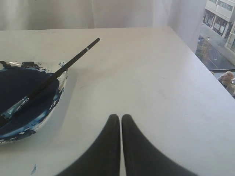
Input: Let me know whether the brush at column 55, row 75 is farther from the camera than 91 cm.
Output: no
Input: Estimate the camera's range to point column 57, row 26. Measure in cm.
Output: 75.3 cm
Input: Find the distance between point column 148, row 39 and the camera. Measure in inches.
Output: 24.0 in
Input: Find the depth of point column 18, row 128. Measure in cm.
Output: 28.6 cm
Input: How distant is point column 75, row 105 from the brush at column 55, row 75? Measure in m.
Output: 0.079 m
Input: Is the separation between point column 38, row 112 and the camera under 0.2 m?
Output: no
